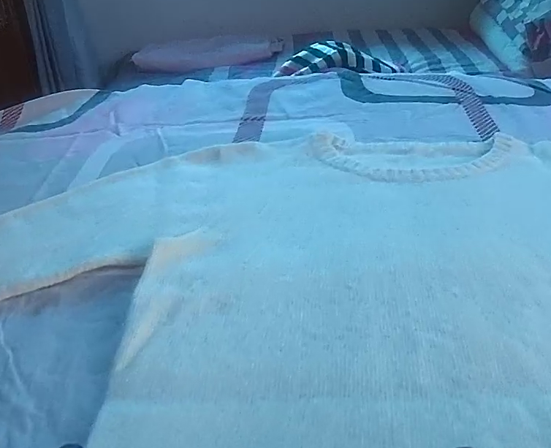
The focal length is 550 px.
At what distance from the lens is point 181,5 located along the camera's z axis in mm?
2024

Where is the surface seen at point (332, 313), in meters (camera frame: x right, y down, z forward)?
(0.030, 0.048, 0.288)

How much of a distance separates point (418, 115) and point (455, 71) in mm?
1086

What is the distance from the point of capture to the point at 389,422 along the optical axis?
22.3 centimetres

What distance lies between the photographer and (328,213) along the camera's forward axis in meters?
0.38

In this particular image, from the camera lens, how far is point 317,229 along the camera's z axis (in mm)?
360

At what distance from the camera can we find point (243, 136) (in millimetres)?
530

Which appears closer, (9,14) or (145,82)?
(145,82)

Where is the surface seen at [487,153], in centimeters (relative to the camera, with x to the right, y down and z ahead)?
(18.3, -6.7, 45.0)

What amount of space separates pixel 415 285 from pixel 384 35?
1.80 m

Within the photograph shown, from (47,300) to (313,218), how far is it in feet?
0.61

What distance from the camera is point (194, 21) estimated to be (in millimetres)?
2057

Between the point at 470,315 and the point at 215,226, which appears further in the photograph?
the point at 215,226

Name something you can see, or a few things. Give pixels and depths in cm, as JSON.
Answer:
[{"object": "bed", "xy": [6, 351], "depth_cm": 28.9}]

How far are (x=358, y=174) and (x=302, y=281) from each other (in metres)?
0.15

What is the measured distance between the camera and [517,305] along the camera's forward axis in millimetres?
280

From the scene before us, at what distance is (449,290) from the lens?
295mm

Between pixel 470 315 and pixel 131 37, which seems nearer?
pixel 470 315
